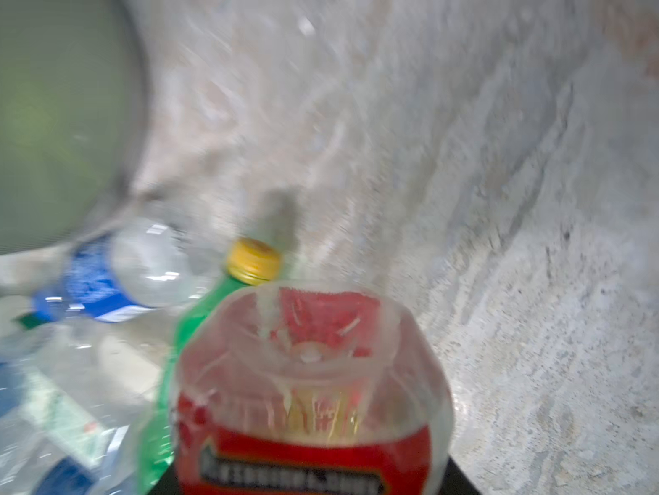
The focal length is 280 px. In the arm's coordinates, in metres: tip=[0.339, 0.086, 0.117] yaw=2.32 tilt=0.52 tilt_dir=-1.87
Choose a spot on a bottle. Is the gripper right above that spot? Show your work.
Bottle: pixel (146, 267)
Where the gripper would land: (347, 326)
Offset right in the image ≈ -0.107 m
Offset up in the image ≈ 0.039 m
Image right, in the arm's axes = (cos(yaw), sin(yaw)) = (cos(2.32), sin(2.32)) = (-0.681, 0.732)
Image up, in the arm's axes = (-sin(yaw), cos(yaw)) = (-0.732, -0.681)
Move = offset right × image right + offset up × image up = -0.107 × (-0.681, 0.732) + 0.039 × (-0.732, -0.681) = (0.044, -0.105) m
Target = tip + move = (0.339, 0.086) + (0.044, -0.105) = (0.383, -0.019) m
Distance to move = √(0.044² + (-0.105)²) = 0.114 m
Lined up (within 0.02 m)? 0.114 ≥ 0.02, so no
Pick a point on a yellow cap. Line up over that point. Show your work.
Yellow cap: pixel (252, 260)
Where the gripper would land: (347, 326)
Offset right in the image ≈ -0.045 m
Offset up in the image ≈ 0.043 m
Image right, in the arm's axes = (cos(yaw), sin(yaw)) = (cos(2.32), sin(2.32)) = (-0.681, 0.732)
Image up, in the arm's axes = (-sin(yaw), cos(yaw)) = (-0.732, -0.681)
Move = offset right × image right + offset up × image up = -0.045 × (-0.681, 0.732) + 0.043 × (-0.732, -0.681) = (-0.001, -0.062) m
Target = tip + move = (0.339, 0.086) + (-0.001, -0.062) = (0.338, 0.024) m
Distance to move = √((-0.001)² + (-0.062)²) = 0.062 m
Lined up before the move (within 0.02 m)? 0.062 ≥ 0.02, so no
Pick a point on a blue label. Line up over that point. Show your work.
Blue label: pixel (90, 281)
Where the gripper would land: (347, 326)
Offset right in the image ≈ -0.140 m
Offset up in the image ≈ 0.032 m
Image right, in the arm's axes = (cos(yaw), sin(yaw)) = (cos(2.32), sin(2.32)) = (-0.681, 0.732)
Image up, in the arm's axes = (-sin(yaw), cos(yaw)) = (-0.732, -0.681)
Move = offset right × image right + offset up × image up = -0.140 × (-0.681, 0.732) + 0.032 × (-0.732, -0.681) = (0.072, -0.124) m
Target = tip + move = (0.339, 0.086) + (0.072, -0.124) = (0.411, -0.038) m
Distance to move = √(0.072² + (-0.124)²) = 0.143 m
Lined up before the move (within 0.02 m)? 0.143 ≥ 0.02, so no
